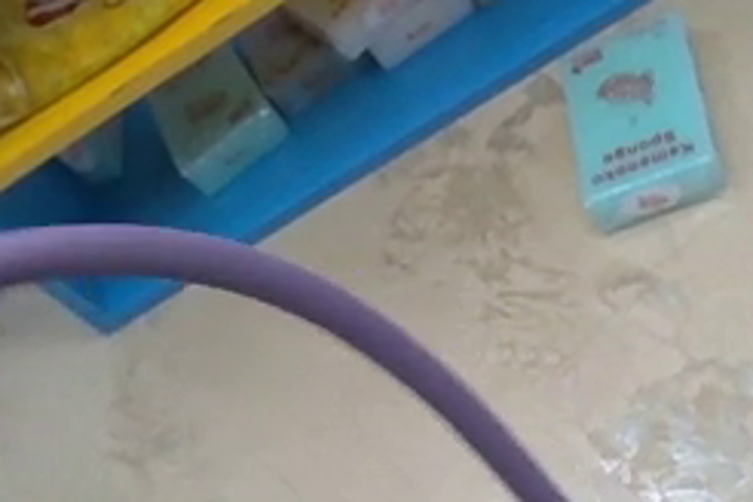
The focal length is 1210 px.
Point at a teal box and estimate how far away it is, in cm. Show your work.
Pixel: (647, 154)
Edge pixels: (573, 142), (703, 106)
Size in the image = √((703 - 573)² + (142 - 106)²) = 135 px
Real size ≈ 6.9 cm
Distance from the camera = focal length × real size / size in the image = 1210 × 6.9 / 135 = 61.8 cm
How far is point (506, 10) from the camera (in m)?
0.727
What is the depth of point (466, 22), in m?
0.737
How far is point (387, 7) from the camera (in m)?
0.711
